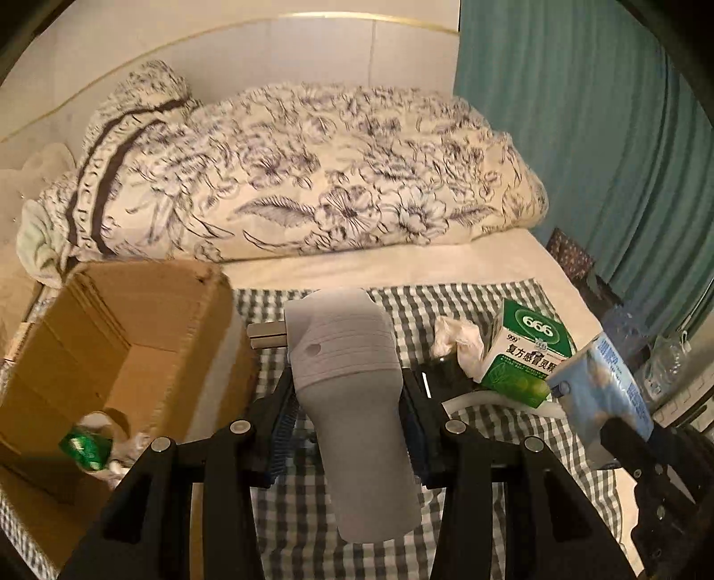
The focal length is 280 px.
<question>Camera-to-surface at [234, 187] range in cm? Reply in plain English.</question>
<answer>Its depth is about 37.5 centimetres.</answer>
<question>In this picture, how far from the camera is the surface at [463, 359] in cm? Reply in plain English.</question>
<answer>The surface at [463, 359] sits about 25.8 centimetres away.</answer>
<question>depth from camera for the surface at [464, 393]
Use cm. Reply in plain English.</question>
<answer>It's 27.3 centimetres away.</answer>
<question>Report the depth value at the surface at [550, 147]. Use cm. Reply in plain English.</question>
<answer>Its depth is about 92.6 centimetres.</answer>
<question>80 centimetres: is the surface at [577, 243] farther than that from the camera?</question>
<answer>yes</answer>
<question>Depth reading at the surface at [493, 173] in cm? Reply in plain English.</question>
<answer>Depth: 47.1 centimetres.</answer>
